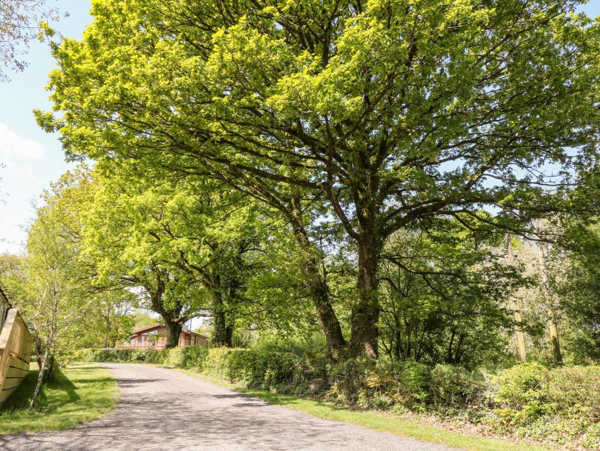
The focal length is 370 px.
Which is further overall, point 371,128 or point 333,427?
point 371,128

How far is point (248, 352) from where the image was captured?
15.8 m

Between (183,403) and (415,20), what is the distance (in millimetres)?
11221

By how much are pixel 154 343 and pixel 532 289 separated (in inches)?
1812

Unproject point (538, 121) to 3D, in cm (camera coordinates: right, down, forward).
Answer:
(594, -260, 924)

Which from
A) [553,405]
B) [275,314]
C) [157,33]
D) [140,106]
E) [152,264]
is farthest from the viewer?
[152,264]

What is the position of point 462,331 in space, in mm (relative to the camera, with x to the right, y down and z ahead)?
(6834, 4447, 15578)

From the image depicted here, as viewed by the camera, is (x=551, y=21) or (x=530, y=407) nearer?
(x=530, y=407)

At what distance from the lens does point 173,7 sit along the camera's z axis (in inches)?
397

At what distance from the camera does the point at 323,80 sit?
742 cm

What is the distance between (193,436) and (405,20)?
29.7ft

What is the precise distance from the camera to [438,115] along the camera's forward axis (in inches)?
334

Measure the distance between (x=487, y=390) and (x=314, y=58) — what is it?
8880mm

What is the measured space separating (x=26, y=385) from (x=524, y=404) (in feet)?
45.8

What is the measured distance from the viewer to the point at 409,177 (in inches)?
432

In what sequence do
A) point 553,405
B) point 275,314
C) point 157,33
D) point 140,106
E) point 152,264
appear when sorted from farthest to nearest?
1. point 152,264
2. point 275,314
3. point 157,33
4. point 140,106
5. point 553,405

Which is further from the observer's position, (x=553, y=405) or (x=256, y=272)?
(x=256, y=272)

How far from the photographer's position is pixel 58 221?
419 inches

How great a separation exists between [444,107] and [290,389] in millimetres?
10410

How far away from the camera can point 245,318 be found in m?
21.0

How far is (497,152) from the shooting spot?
10.5 meters

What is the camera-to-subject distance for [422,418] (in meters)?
9.04

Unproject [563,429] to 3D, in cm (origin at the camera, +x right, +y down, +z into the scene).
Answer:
(495, 382, 696)
